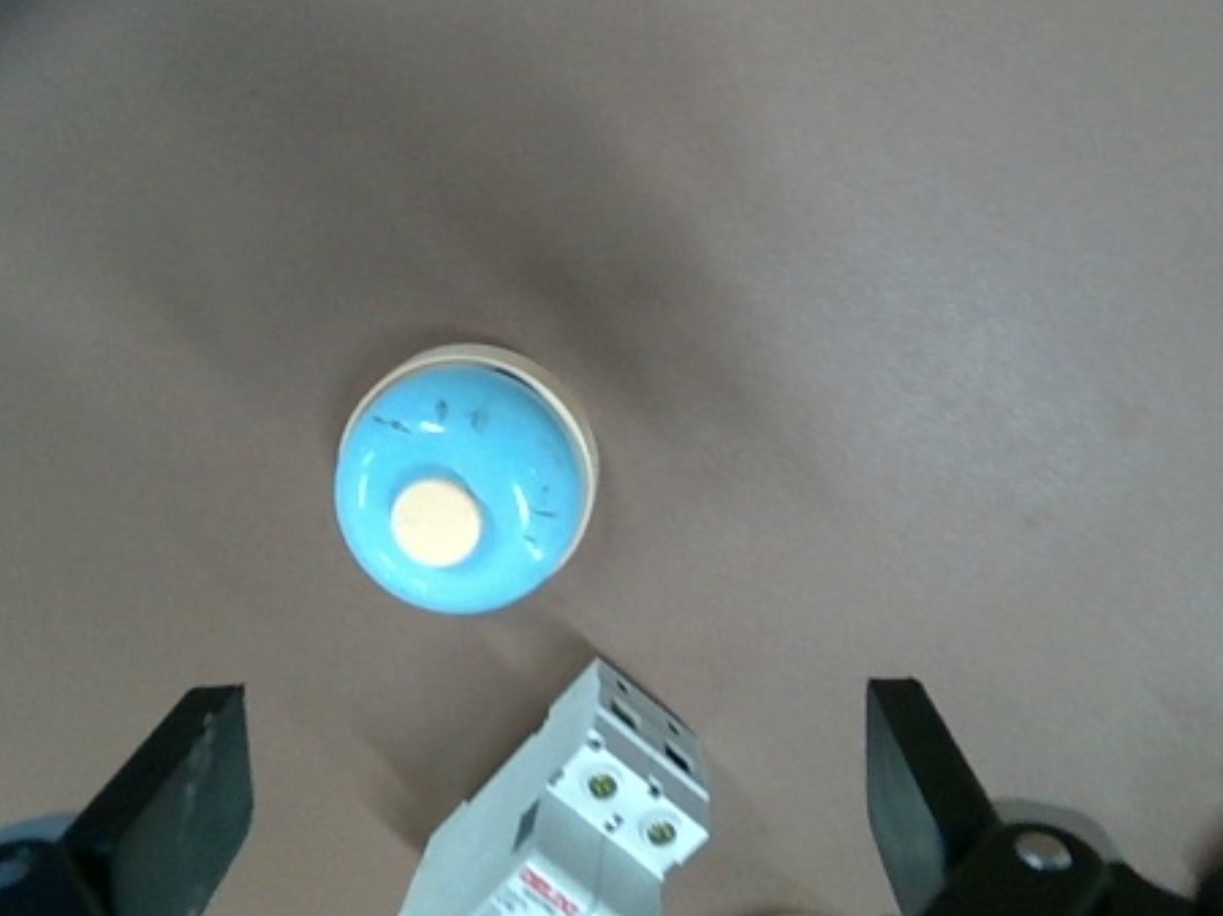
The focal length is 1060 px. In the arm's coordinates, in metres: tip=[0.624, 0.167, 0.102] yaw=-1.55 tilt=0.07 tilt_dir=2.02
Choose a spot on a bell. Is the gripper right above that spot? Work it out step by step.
Bell: at (463, 479)
Going straight down, the gripper lands at: (604, 493)
Offset right in the picture: about -0.029 m
Offset up in the picture: about 0.015 m
Picture right, in the arm's axes = (cos(yaw), sin(yaw)) = (cos(-1.55), sin(-1.55)) = (0.021, -1.000)
Picture up, in the arm's axes = (-sin(yaw), cos(yaw)) = (1.000, 0.021)
Move = offset right * picture right + offset up * picture up = -0.029 * (0.021, -1.000) + 0.015 * (1.000, 0.021) = (0.014, 0.029) m
New position = tip + move = (0.624, 0.167) + (0.014, 0.029) = (0.638, 0.196) m
Distance to move = sqrt(0.014^2 + 0.029^2) = 0.032 m
Lined up (within 0.02 m)? 0.032 >= 0.02, so no
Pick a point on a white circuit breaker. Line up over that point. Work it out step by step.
White circuit breaker: at (558, 816)
Going straight down, the gripper lands at: (604, 493)
Offset right in the picture: about -0.008 m
Offset up in the picture: about -0.061 m
Picture right, in the arm's axes = (cos(yaw), sin(yaw)) = (cos(-1.55), sin(-1.55)) = (0.021, -1.000)
Picture up, in the arm's axes = (-sin(yaw), cos(yaw)) = (1.000, 0.021)
Move = offset right * picture right + offset up * picture up = -0.008 * (0.021, -1.000) + (-0.061) * (1.000, 0.021) = (-0.061, 0.007) m
New position = tip + move = (0.624, 0.167) + (-0.061, 0.007) = (0.563, 0.174) m
Distance to move = sqrt((-0.061)^2 + 0.007^2) = 0.061 m
Lined up already (within 0.02 m)? 0.061 >= 0.02, so no
